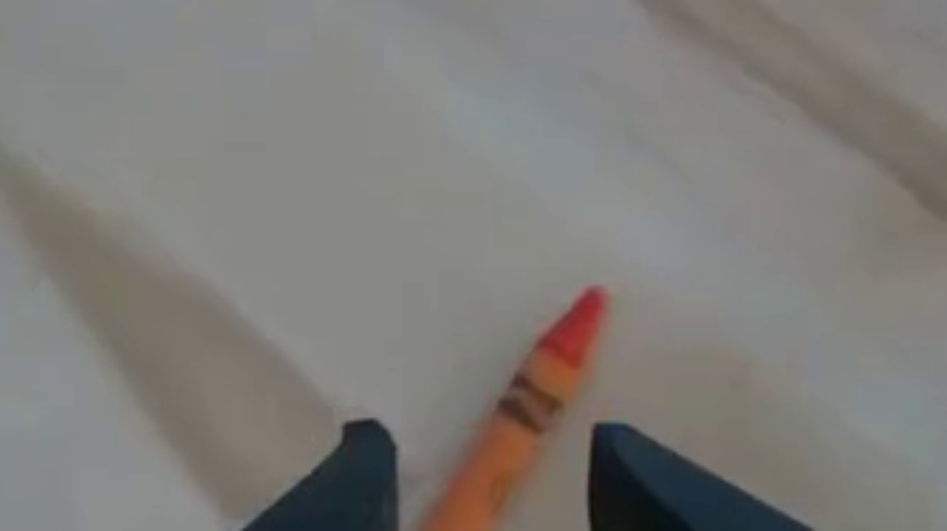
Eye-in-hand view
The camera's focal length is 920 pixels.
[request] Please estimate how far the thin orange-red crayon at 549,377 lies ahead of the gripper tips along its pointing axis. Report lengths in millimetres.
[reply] Estimated 39 millimetres.
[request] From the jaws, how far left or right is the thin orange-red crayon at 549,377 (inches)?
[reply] Just about 0.4 inches to the right.
